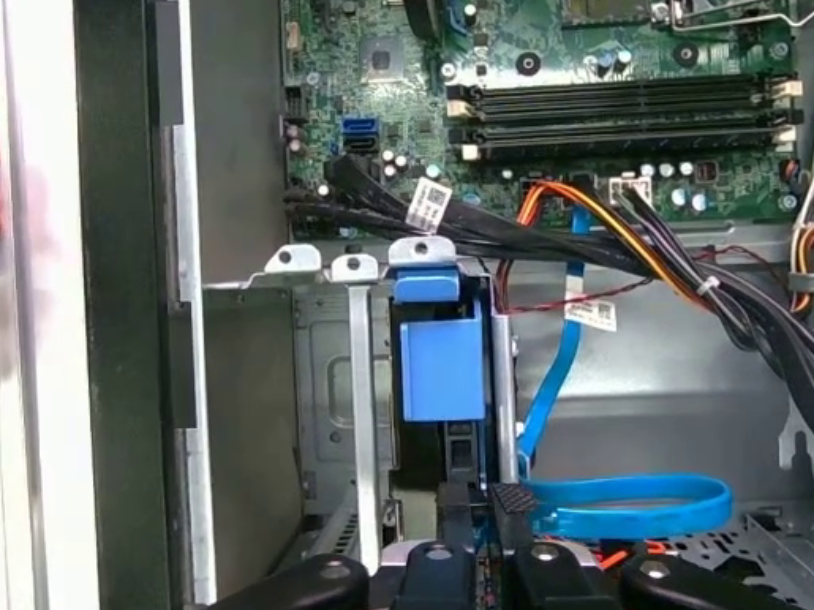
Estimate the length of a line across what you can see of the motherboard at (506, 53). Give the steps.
True size ≈ 24.4 cm
Opposite edges: (285, 53), (792, 53)
Size in the image = 792 - 285 = 507 px
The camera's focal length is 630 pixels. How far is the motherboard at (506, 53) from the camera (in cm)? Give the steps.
Depth = focal length · true size / size in the image = 630 · 24.4 / 507 = 30.3 cm
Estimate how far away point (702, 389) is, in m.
0.315
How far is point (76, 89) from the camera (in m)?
0.153
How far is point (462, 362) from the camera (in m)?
0.164
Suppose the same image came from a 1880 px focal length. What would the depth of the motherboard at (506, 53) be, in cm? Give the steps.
Depth = focal length · true size / size in the image = 1880 · 24.4 / 507 = 90.5 cm
